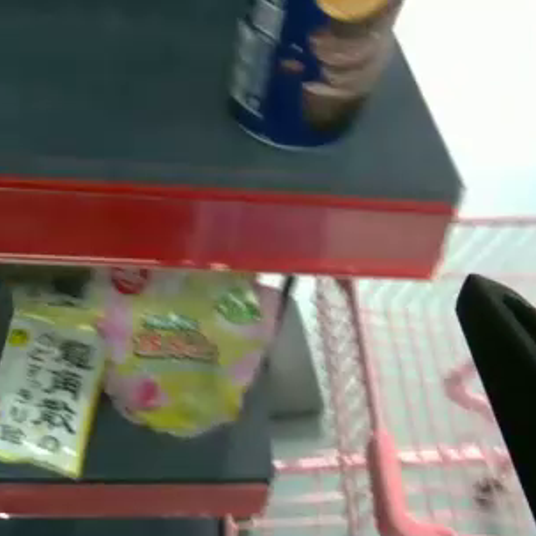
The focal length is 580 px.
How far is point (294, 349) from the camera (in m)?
1.280
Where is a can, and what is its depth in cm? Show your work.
Position in the image: (313, 39)
Opposite edges: (234, 72), (381, 72)
Size in the image = 381 - 234 = 147 px
Real size ≈ 6.3 cm
Depth = focal length · real size / size in the image = 580 · 6.3 / 147 = 24.9 cm
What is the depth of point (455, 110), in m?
2.041
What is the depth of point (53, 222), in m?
0.261
